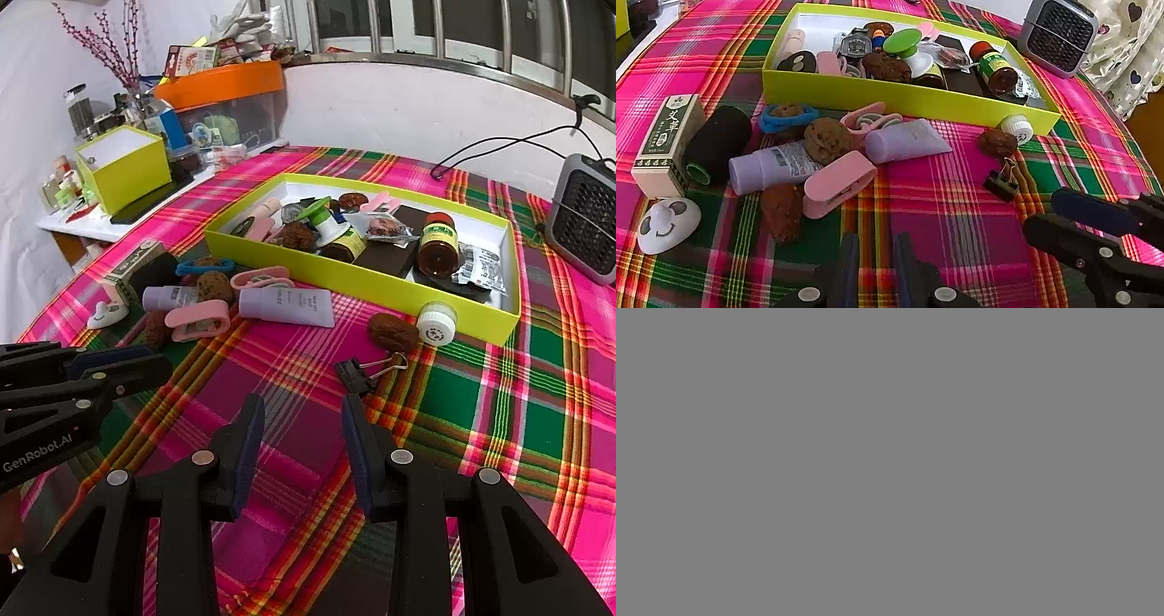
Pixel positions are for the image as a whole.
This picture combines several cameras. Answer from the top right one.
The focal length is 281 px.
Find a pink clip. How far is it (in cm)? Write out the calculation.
Position in the image: (838, 183)
Endpoints: (803, 206), (868, 161)
Size in the image = √((868 − 803)² + (206 − 161)²) = 79 px
Actual size ≈ 4.7 cm
Depth = focal length × actual size / size in the image = 281 × 4.7 / 79 = 16.7 cm
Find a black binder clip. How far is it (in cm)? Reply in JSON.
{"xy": [1001, 181], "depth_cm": 20.0}
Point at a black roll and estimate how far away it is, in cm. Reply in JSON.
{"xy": [717, 142], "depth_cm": 14.8}
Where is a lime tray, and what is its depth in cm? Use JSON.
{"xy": [907, 103], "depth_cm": 22.1}
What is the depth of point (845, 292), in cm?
8.1
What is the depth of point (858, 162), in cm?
16.7
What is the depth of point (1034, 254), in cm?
17.3
